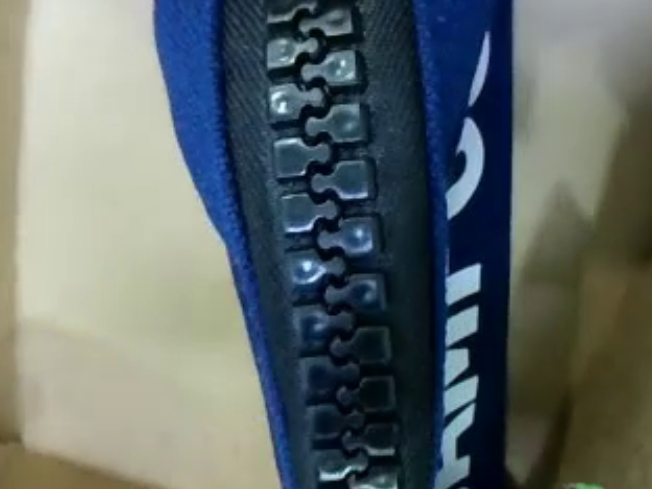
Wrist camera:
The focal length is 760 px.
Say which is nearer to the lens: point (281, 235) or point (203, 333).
Point (281, 235)
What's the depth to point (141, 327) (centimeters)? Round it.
24 cm
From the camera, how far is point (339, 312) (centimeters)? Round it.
11 cm
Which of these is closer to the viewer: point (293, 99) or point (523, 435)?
Point (293, 99)
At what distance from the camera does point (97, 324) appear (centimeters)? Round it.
24 cm
